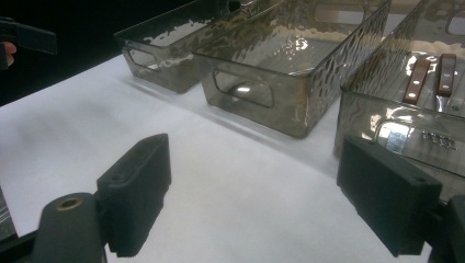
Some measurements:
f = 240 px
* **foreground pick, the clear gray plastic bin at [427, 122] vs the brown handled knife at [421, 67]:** The clear gray plastic bin
